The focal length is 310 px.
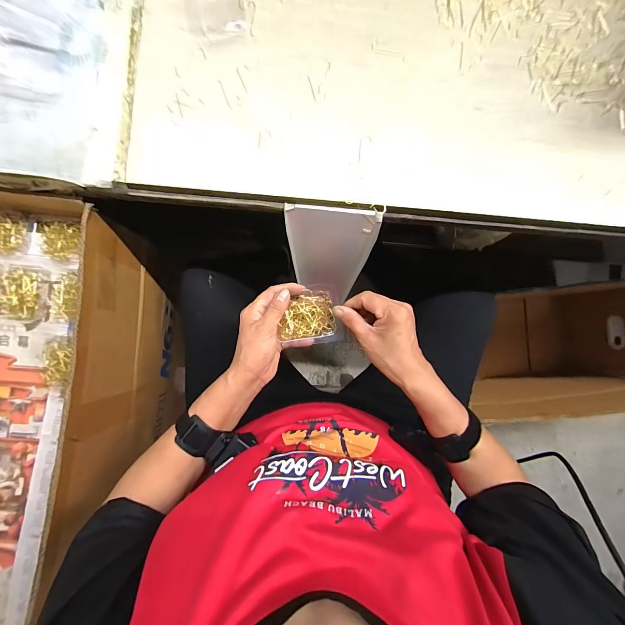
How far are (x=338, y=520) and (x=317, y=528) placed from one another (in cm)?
1.9

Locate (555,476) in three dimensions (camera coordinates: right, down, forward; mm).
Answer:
(929, 628, 1158)

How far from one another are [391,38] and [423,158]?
151 millimetres

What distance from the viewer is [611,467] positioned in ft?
3.920

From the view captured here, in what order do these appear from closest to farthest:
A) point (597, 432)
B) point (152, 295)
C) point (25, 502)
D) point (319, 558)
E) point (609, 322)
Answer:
1. point (319, 558)
2. point (25, 502)
3. point (152, 295)
4. point (609, 322)
5. point (597, 432)

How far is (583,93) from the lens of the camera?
0.371 m

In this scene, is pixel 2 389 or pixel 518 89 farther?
pixel 2 389

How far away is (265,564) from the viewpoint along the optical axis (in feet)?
0.719

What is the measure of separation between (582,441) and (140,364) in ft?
5.016

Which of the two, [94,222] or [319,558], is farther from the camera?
[94,222]

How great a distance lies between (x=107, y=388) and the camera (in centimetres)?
43.0

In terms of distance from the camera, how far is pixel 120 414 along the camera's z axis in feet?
1.543

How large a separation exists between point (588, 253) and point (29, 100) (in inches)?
51.44

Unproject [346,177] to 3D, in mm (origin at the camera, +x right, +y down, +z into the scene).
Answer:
(39, -158, 360)

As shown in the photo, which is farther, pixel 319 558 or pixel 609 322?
pixel 609 322

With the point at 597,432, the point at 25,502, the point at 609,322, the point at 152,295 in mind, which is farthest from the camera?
the point at 597,432

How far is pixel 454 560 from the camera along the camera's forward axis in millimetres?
227

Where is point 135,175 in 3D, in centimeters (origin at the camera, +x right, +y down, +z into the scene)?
(-20.5, -15.8, 35.6)

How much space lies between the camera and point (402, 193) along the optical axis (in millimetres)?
360

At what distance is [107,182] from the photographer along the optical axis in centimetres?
35.2

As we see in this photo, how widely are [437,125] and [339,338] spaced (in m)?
0.278

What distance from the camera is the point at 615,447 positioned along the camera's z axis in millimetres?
1178

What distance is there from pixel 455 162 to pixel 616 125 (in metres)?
0.205
